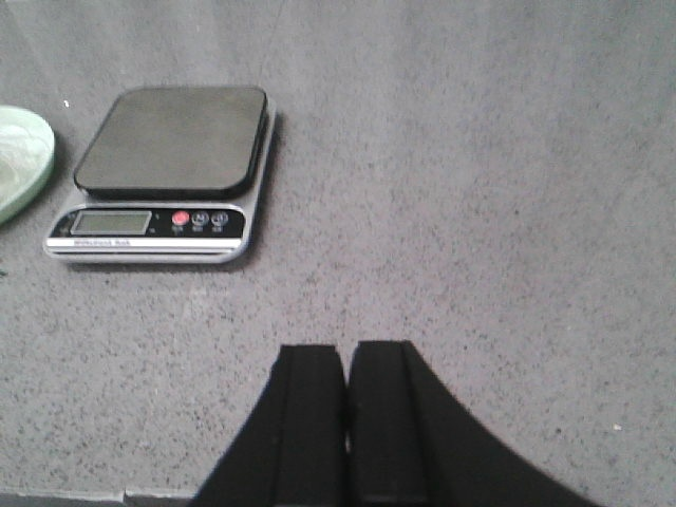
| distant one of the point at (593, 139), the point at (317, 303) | point at (593, 139) |
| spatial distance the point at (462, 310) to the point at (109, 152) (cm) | 29.8 |
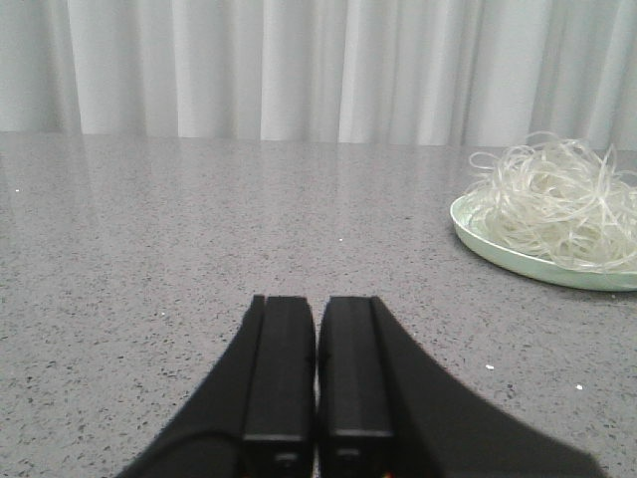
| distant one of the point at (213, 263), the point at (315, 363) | point at (213, 263) |
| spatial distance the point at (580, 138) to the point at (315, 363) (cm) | 83.5 |
